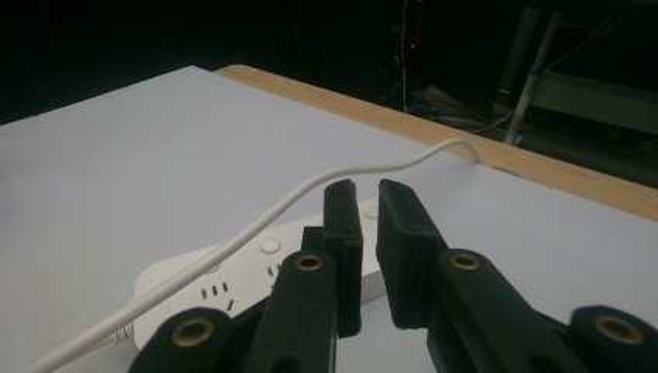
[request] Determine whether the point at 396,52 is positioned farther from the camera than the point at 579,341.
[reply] Yes
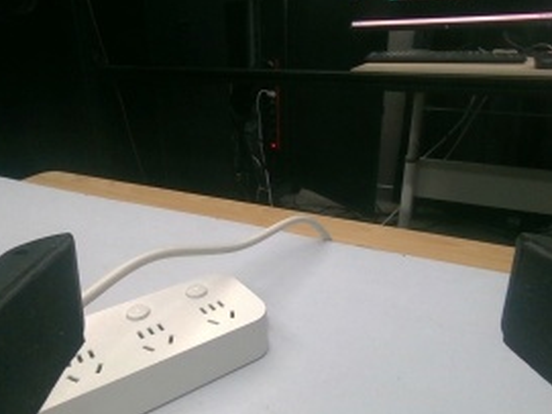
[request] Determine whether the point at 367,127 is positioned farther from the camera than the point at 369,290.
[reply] Yes
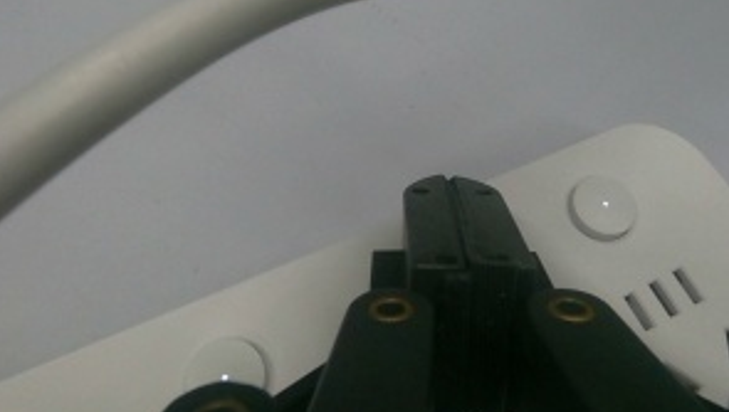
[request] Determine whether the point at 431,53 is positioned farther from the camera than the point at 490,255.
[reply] Yes
